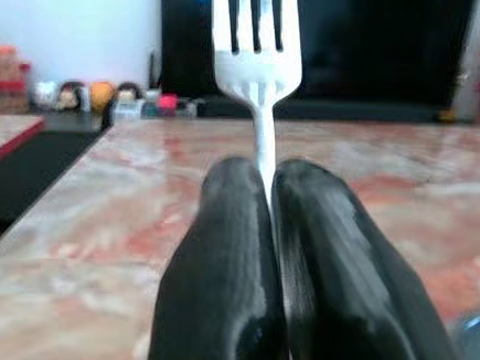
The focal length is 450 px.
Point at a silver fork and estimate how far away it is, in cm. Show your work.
Pixel: (259, 78)
Endpoints: (215, 73), (300, 68)
Span in pixels = √((300 - 215)² + (73 - 68)²) = 85 px
Actual span ≈ 2.3 cm
Distance from the camera = focal length × actual span / span in pixels = 450 × 2.3 / 85 = 12.2 cm
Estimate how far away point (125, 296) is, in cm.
35.7
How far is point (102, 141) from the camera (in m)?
0.778
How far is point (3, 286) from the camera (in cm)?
36.9
